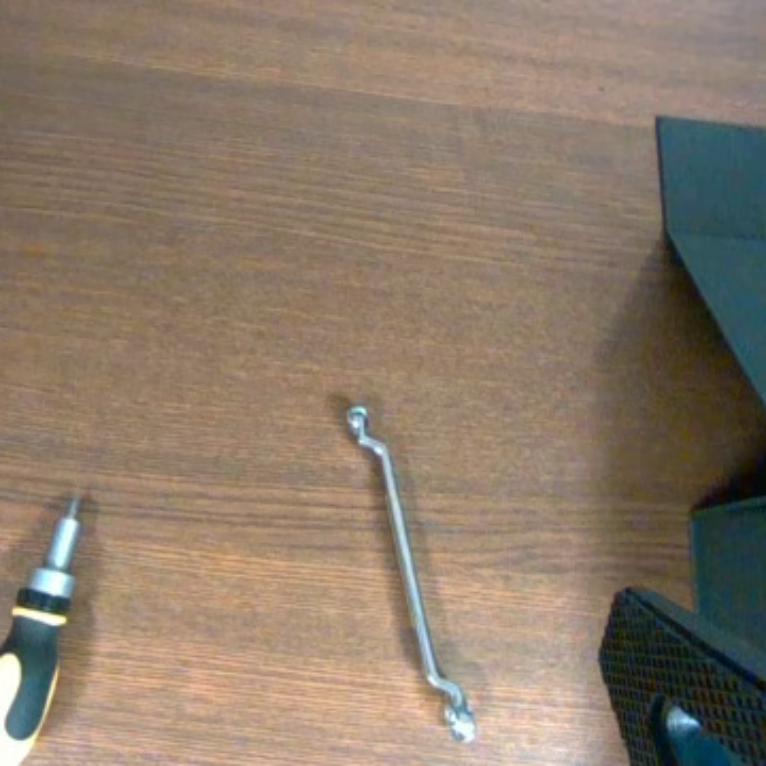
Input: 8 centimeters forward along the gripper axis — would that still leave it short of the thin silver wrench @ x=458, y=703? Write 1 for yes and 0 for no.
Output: 1
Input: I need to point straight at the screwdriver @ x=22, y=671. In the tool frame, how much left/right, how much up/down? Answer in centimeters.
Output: The gripper should go 11.2 centimeters left and 17.1 centimeters down.
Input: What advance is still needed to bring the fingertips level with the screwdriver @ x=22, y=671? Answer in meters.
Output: About 0.142 meters, forward only.
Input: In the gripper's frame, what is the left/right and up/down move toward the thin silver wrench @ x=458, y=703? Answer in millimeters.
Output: Move 82 millimeters right and 200 millimeters down.
